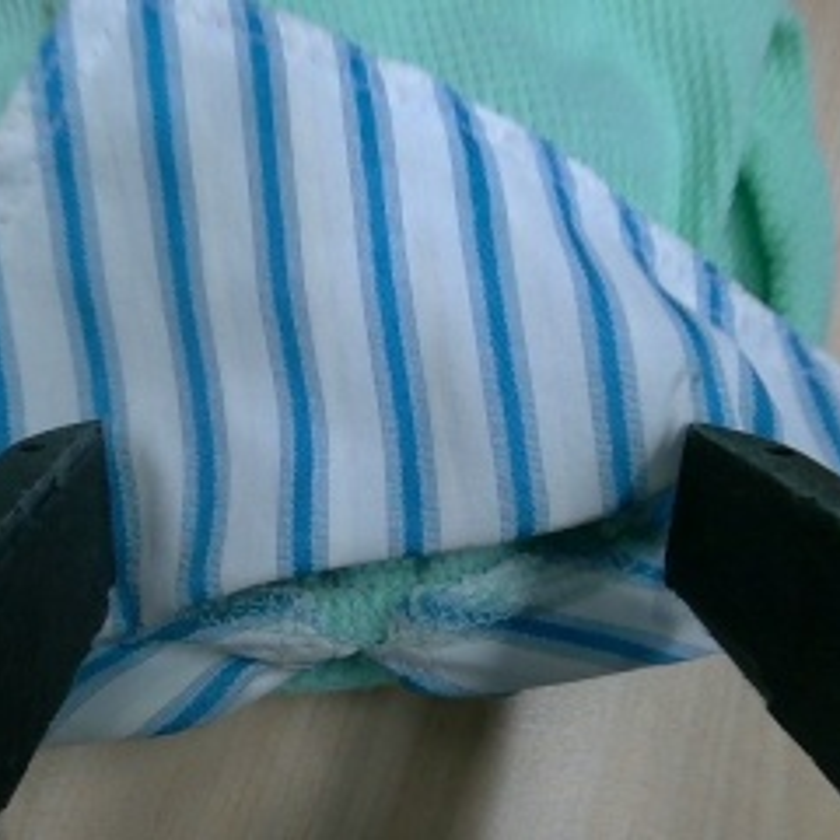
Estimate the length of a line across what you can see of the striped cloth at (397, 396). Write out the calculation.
Real size ~ 8.2 cm
Opposite edges: (201, 724), (548, 144)
Size in pixels = sqrt((548 - 201)**2 + (724 - 144)**2) = 676 px
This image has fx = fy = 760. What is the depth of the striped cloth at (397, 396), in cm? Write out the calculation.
Depth = focal length * real size / size in pixels = 760 * 8.2 / 676 = 9.2 cm
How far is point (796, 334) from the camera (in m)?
0.098
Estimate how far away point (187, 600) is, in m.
0.087
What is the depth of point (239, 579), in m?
0.085
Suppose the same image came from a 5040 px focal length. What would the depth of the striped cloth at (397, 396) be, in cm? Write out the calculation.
Depth = focal length * real size / size in pixels = 5040 * 8.2 / 676 = 61.1 cm
